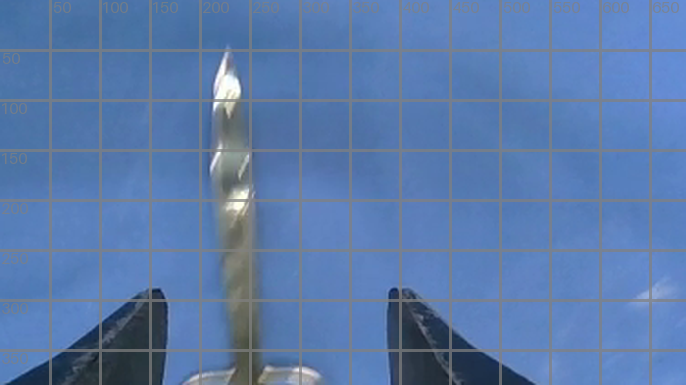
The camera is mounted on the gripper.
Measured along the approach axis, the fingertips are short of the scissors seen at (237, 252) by five centimetres.
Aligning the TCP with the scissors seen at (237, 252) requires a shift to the left.
